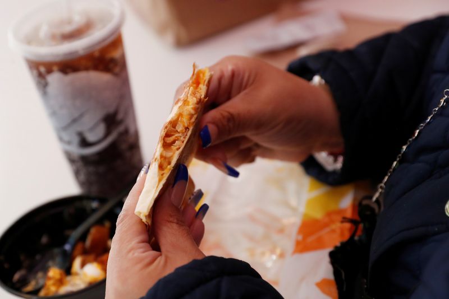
Query: The folded tortilla at (174, 141) is how far from the camera? I need it in centimeters. Return JSON.
Result: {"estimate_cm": 48.9}
